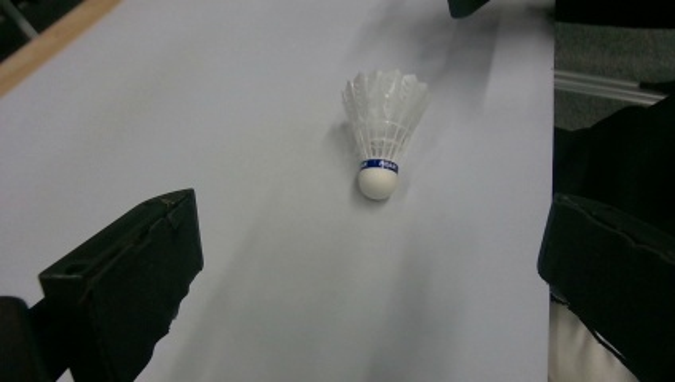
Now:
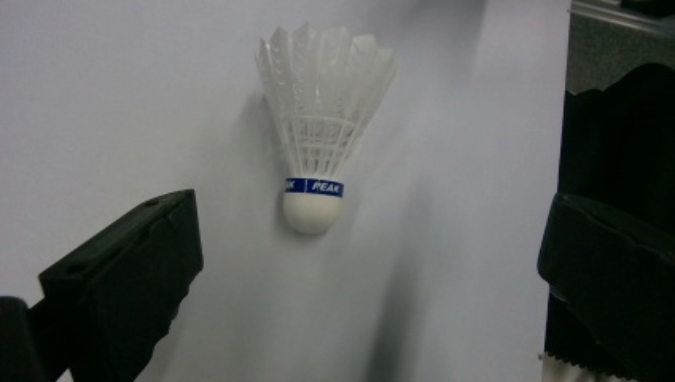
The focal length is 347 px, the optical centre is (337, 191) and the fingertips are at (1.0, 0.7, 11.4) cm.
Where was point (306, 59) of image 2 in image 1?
[376, 88]
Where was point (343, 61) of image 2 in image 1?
[397, 88]
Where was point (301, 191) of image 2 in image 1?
[372, 166]
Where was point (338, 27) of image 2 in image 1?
[394, 70]
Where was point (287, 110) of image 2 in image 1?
[363, 119]
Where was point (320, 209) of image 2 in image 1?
[383, 180]
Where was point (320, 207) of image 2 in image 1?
[383, 178]
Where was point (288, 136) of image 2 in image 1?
[363, 136]
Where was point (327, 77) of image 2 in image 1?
[388, 98]
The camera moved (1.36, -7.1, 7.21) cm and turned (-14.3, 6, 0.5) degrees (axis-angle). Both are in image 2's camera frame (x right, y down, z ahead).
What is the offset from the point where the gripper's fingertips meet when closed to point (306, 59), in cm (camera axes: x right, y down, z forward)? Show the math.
Match in image 1: (376, 88)
Lens distortion: small
Corrected for the turn = (376, 88) rotated by (14.3, -6, -0.5) degrees = (340, -15)
Shift in y = -15 - 59 = -74 px
Pixels from centre = -15 - 191 = -206 px
Depth = (focal length * move down - pixels from centre * move ahead) / shift = (347 * (-7.1) - (-206) * 7.21) / (-74) = (-2463.7 - (-1485.26)) / (-74) = -978.44 / (-74) = 13.2 cm
Right of the camera = (x - centre x) * depth / focal length = (306 - 337) * 13.2 / 347 = -1.2 cm
Down from the camera = (y - centre y) * depth / focal length = (59 - 191) * 13.2 / 347 = -5.0 cm
From the fingertips = (right, down, depth) - fingertips = (-1.2, -5.0, 13.2) - (1.0, 0.7, 11.4) = (-2.2, -5.7, 1.8) cm
Would closing now pinch that exact spot? no
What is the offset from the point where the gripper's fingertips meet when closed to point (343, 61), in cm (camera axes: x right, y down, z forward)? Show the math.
Match in image 1: (397, 88)
Lens distortion: small
Corrected for the turn = (397, 88) rotated by (14.3, -6, -0.5) degrees = (363, -14)
Shift in y = -14 - 61 = -75 px
Pixels from centre = -14 - 191 = -205 px
Depth = (focal length * move down - pixels from centre * move ahead) / shift = (347 * (-7.1) - (-205) * 7.21) / (-75) = (-2463.7 - (-1478.05)) / (-75) = -985.65 / (-75) = 13.1 cm
Right of the camera = (x - centre x) * depth / focal length = (343 - 337) * 13.1 / 347 = 0.2 cm
Down from the camera = (y - centre y) * depth / focal length = (61 - 191) * 13.1 / 347 = -4.9 cm
From the fingertips = (right, down, depth) - fingertips = (0.2, -4.9, 13.1) - (1.0, 0.7, 11.4) = (-0.8, -5.6, 1.7) cm
Would closing now pinch that exact spot? no
